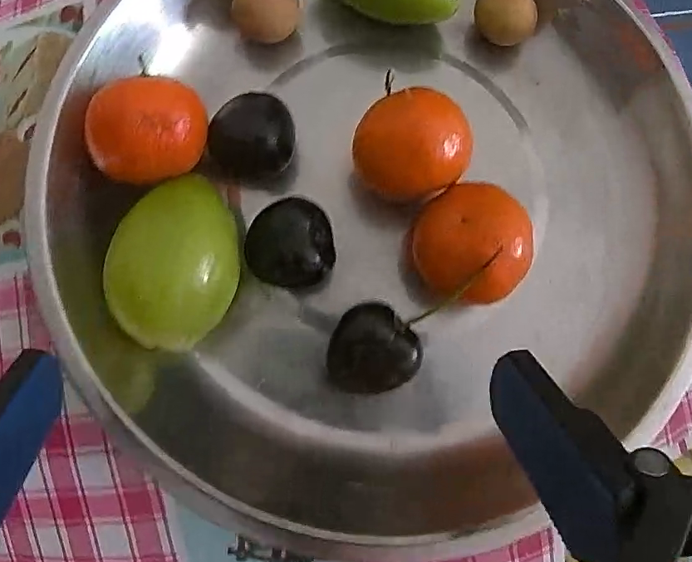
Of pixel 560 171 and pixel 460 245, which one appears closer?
pixel 460 245

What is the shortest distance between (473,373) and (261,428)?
6.8 cm

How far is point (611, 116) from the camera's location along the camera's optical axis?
17.1cm

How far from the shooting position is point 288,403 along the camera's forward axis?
0.155 meters

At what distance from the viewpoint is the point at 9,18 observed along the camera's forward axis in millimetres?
173

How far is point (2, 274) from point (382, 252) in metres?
0.138

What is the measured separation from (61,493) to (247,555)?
0.218ft

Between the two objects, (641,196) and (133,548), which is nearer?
(133,548)

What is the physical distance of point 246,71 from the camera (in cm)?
17.3

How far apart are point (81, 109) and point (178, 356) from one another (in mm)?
86

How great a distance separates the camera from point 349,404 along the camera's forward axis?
156 millimetres

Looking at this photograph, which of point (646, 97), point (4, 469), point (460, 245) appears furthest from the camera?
point (646, 97)

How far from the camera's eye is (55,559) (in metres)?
0.140

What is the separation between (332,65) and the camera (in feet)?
0.578

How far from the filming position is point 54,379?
0.096 metres

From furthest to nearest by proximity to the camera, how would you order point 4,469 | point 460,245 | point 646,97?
1. point 646,97
2. point 460,245
3. point 4,469

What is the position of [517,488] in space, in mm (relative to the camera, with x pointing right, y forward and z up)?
(51, 134, -61)

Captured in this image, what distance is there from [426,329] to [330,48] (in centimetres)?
10.8

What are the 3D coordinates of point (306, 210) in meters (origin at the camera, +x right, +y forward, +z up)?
(-0.011, 0.144, 0.020)

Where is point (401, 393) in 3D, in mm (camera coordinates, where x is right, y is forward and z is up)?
(18, 158, -36)

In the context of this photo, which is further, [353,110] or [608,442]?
[353,110]

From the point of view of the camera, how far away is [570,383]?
157 millimetres

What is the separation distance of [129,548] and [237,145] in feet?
0.457
